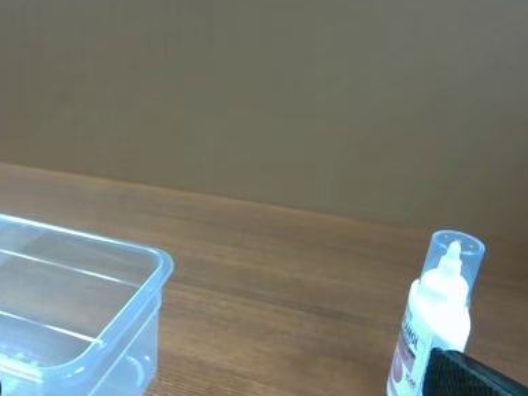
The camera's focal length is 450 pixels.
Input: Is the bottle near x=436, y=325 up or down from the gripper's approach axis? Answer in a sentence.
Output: To aim directly at the bottle near x=436, y=325, the end effector must shift, in its own frame, down.
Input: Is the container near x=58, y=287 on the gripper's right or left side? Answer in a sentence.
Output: To line up with the container near x=58, y=287, the gripper must shift left.
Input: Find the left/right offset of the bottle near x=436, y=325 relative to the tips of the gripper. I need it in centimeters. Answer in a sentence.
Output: The left/right gap between the gripper fingers and the bottle near x=436, y=325 measures 12.7 centimeters right.
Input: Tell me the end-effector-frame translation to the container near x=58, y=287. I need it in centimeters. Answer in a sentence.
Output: Measured from the fingertips in the gripper frame, the container near x=58, y=287 lies 13.6 centimeters left, 13.9 centimeters down and 22.8 centimeters forward.
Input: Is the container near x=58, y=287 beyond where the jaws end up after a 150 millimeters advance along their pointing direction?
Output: Yes
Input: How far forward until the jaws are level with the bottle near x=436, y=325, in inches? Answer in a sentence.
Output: The remaining forward travel before the fingers are even with the bottle near x=436, y=325 is 5.6 inches.
